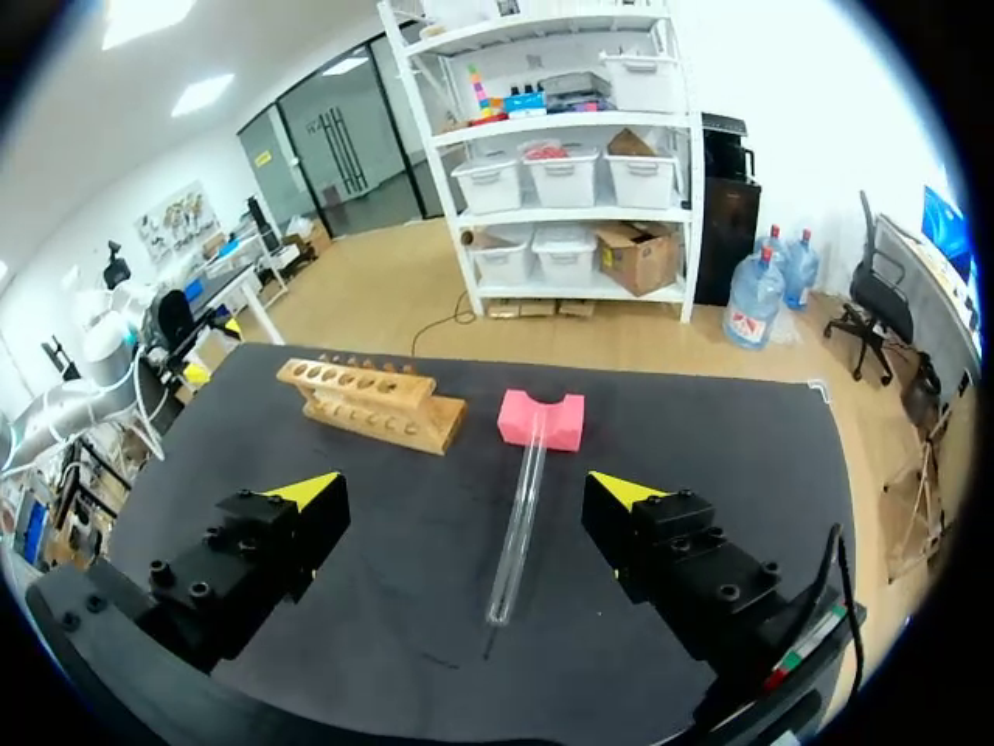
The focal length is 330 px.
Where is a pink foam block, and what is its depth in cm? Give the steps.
Location: (564, 418)
Edge pixels: (499, 417), (582, 424)
Size in pixels = √((582 - 499)² + (424 - 417)²) = 83 px
Physical size ≈ 8.1 cm
Distance = focal length × physical size / size in pixels = 330 × 8.1 / 83 = 32.2 cm
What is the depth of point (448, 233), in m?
2.971
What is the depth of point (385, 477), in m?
0.338
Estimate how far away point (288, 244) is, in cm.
341.0
